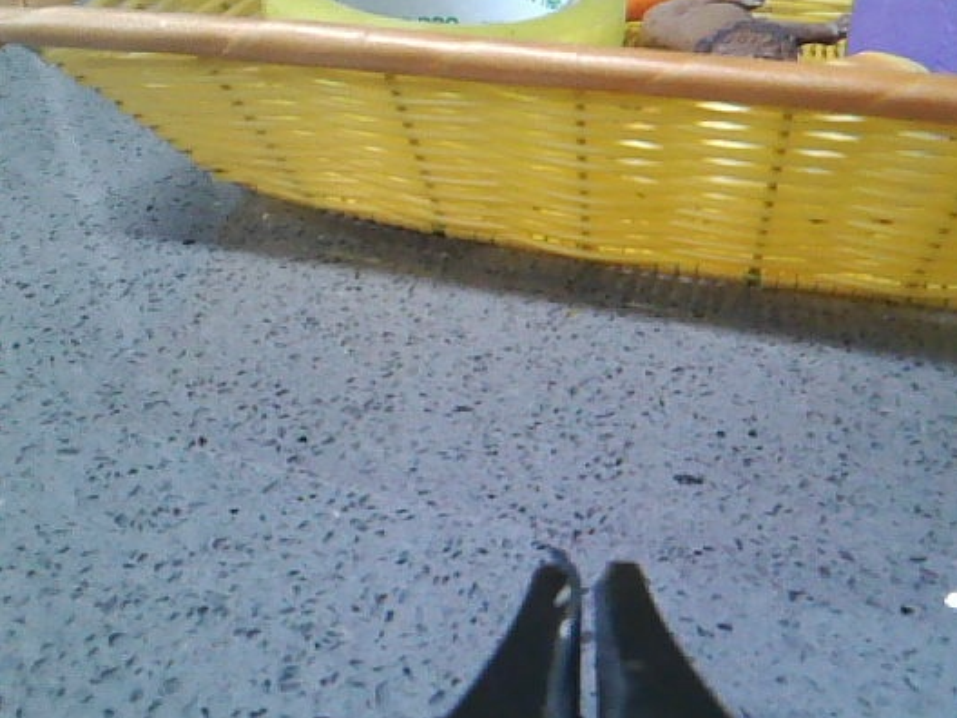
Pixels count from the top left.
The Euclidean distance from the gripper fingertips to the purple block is 0.276 m.
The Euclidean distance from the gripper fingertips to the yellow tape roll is 0.262 m.
